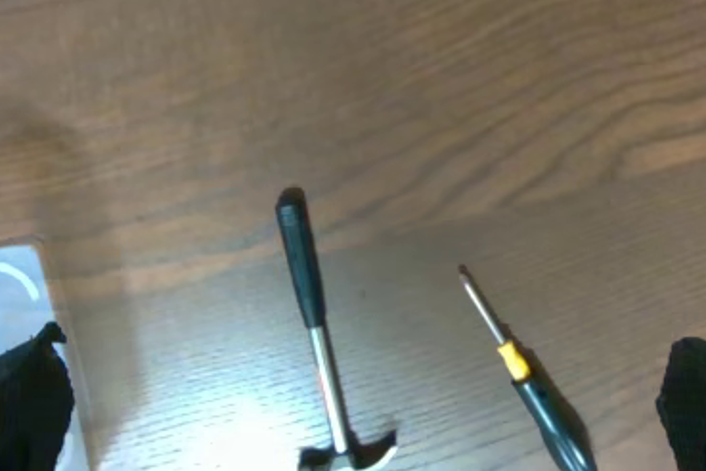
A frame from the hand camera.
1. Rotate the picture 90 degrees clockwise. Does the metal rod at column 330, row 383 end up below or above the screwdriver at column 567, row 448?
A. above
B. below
A
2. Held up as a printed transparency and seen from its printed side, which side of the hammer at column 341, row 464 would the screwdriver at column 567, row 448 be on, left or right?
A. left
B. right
B
